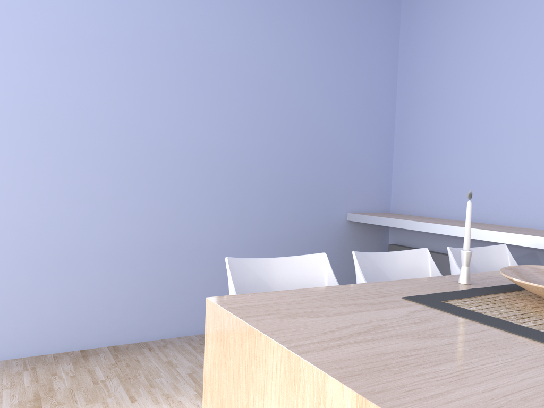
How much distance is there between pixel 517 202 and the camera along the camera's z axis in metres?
3.02

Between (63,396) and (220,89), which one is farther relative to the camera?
(220,89)

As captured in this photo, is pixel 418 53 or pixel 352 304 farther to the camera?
pixel 418 53

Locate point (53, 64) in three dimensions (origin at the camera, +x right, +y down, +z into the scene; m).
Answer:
(-1.24, -0.80, 2.68)

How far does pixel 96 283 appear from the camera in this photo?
287cm

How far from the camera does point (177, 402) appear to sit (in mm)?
2241

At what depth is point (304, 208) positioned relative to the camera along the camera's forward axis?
3.59 metres

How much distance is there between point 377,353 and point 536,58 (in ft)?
8.84

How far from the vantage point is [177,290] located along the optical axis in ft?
10.3

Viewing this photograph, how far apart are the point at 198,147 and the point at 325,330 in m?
2.21

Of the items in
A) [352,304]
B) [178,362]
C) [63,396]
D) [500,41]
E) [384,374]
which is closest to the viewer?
[384,374]

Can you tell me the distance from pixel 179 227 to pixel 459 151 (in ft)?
6.76

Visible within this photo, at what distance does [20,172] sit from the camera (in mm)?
2635

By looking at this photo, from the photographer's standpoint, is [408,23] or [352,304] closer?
[352,304]

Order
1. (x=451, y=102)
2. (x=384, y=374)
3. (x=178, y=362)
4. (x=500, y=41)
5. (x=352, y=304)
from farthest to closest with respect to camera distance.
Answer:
(x=451, y=102)
(x=500, y=41)
(x=178, y=362)
(x=352, y=304)
(x=384, y=374)

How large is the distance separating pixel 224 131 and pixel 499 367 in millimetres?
2553

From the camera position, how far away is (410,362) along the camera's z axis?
94 centimetres

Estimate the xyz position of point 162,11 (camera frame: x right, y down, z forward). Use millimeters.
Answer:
(-690, -1212, 2965)

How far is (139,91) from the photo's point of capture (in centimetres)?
293

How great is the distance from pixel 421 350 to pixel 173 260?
2.30 m

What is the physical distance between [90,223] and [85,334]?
2.23ft

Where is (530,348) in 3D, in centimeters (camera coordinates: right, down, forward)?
(58, 32, 106)

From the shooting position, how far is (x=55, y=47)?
2682mm
